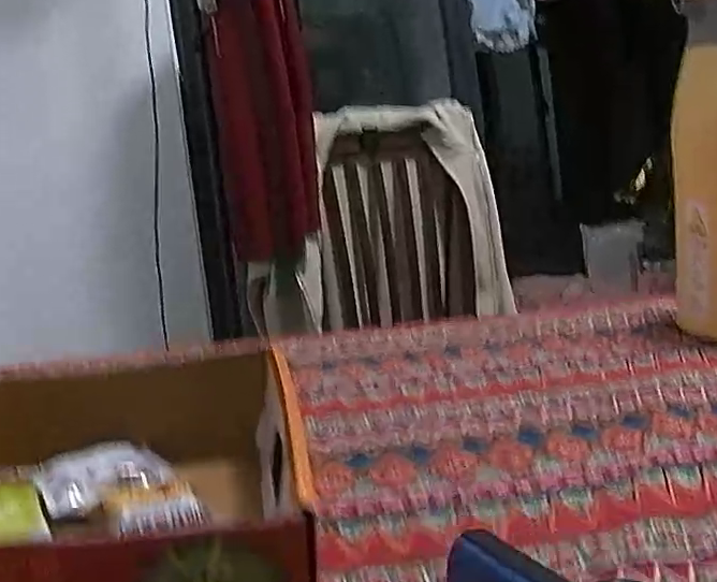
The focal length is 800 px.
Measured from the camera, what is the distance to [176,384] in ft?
1.540

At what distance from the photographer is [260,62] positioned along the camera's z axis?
1.570 m

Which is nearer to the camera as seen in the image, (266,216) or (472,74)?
(266,216)

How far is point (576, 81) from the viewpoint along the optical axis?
3.567 metres

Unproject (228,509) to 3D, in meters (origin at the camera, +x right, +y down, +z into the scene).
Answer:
(-0.069, 0.118, 0.417)

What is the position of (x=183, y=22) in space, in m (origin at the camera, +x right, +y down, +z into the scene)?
(-0.408, -0.665, 1.853)

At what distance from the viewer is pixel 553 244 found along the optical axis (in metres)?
3.712

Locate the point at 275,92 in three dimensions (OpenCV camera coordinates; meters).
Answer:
(-0.159, -0.401, 1.580)

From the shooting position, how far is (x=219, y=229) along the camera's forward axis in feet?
6.239

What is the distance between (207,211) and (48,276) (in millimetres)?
451

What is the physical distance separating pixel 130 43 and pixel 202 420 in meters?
1.679

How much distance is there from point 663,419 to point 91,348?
69.20 inches

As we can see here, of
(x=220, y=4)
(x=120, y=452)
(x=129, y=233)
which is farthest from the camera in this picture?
(x=129, y=233)

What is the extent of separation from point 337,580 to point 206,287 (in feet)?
5.721

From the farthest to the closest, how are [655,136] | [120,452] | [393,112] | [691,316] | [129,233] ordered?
[655,136], [129,233], [393,112], [691,316], [120,452]

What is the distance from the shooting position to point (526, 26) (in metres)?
2.631

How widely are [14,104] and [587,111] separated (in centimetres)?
265.4

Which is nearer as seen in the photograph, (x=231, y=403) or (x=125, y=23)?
(x=231, y=403)

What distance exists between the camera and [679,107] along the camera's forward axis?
0.655 metres

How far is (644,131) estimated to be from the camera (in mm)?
3723

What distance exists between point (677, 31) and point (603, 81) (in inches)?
21.04

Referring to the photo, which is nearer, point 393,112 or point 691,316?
point 691,316

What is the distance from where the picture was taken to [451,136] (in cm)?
172.7
